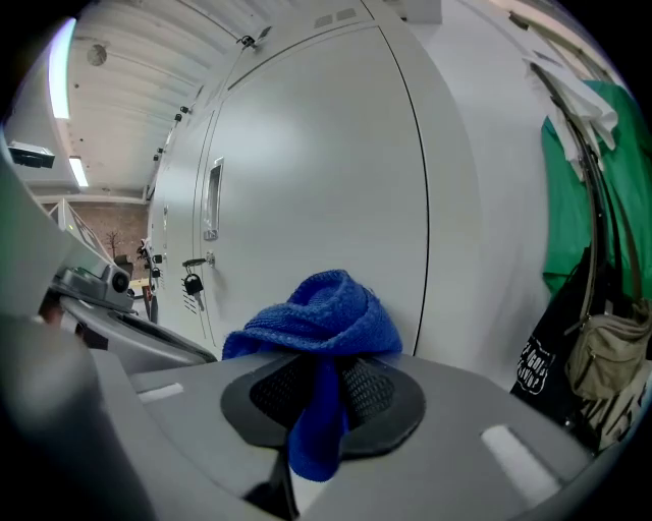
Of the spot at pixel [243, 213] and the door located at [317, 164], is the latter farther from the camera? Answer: nope
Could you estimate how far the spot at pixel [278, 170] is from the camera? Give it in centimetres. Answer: Roughly 11.5 cm.
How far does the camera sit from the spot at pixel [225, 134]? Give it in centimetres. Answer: The depth is 15.1 cm.
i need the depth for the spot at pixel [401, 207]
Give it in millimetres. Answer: Close to 79 mm.
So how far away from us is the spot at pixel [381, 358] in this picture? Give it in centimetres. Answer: 7.2 cm or so.
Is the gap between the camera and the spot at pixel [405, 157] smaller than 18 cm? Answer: yep
